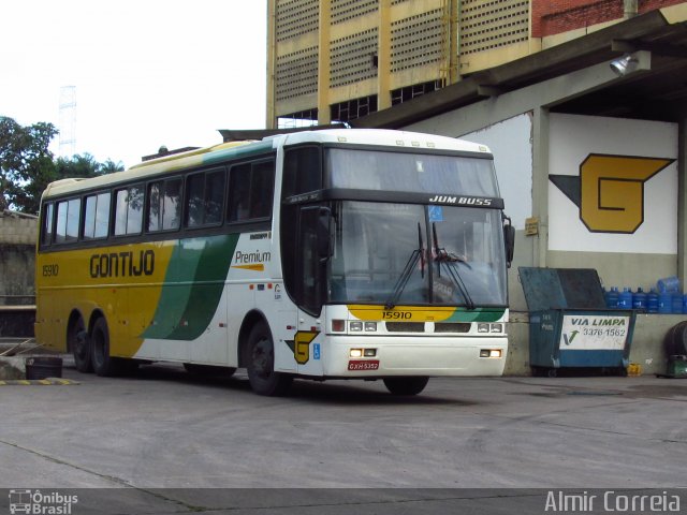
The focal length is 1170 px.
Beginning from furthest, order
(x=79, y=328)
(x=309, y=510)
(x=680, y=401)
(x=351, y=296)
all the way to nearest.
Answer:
1. (x=79, y=328)
2. (x=680, y=401)
3. (x=351, y=296)
4. (x=309, y=510)

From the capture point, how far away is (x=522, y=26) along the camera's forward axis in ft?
123

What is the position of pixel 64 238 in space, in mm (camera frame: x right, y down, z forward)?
(-5244, -354, 22031)

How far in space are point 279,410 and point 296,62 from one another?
3636 centimetres

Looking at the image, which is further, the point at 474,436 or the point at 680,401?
the point at 680,401

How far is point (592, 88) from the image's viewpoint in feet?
75.2

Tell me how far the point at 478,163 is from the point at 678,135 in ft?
38.4

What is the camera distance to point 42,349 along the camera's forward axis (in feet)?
83.5

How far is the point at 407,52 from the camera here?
42.6m

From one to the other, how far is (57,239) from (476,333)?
10.4m

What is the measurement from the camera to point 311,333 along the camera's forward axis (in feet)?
47.6

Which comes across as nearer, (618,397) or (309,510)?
(309,510)

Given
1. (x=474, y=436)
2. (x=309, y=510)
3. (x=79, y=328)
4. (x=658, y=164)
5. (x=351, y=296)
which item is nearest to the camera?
(x=309, y=510)

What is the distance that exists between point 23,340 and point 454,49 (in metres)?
18.6

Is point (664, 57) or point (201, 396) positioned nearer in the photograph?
point (201, 396)

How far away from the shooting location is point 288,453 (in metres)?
10.3

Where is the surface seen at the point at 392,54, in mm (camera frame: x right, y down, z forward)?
(1809, -7533, 43344)

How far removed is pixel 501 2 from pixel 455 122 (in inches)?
512

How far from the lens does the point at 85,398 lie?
15.3 meters

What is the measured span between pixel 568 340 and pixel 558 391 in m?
3.38

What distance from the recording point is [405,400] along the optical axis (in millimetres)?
16031

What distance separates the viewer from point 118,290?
19.9m

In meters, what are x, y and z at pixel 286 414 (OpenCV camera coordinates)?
(-0.66, 1.81, 13.50)
